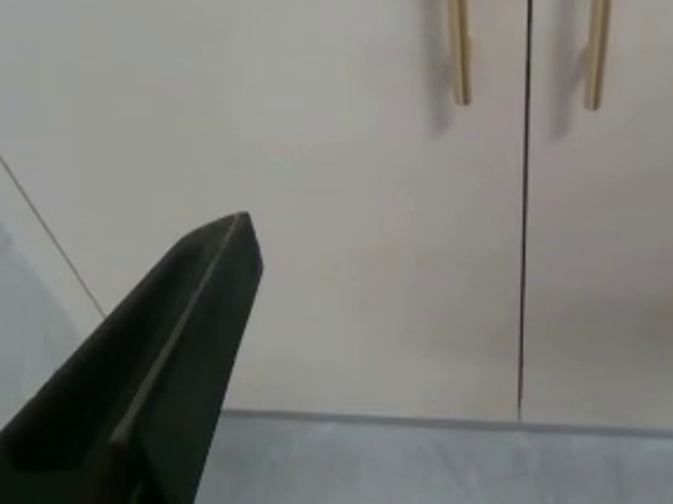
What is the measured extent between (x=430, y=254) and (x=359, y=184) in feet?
0.291

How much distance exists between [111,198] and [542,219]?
0.322 metres

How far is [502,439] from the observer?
88.9cm

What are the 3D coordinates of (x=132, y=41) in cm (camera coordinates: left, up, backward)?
(12.0, 12.8, -49.9)

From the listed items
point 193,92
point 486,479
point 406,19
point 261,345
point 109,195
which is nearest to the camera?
point 406,19

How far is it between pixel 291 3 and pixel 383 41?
0.183 feet

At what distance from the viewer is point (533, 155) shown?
508 mm

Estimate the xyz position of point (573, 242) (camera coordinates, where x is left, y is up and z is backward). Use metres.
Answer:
(-0.181, 0.008, -0.566)

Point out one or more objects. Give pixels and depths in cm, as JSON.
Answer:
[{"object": "cabinet doors", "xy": [327, 188], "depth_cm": 56.6}]

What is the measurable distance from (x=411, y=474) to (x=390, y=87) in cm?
53.4

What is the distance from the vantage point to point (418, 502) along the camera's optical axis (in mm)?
857

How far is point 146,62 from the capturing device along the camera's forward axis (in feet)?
1.667

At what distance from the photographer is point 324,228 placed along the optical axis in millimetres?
600

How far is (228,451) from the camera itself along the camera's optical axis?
0.925m

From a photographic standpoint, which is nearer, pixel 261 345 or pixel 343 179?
pixel 343 179

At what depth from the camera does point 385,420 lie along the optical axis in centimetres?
92.6

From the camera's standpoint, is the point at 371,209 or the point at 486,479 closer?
the point at 371,209

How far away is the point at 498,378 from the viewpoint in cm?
72.7
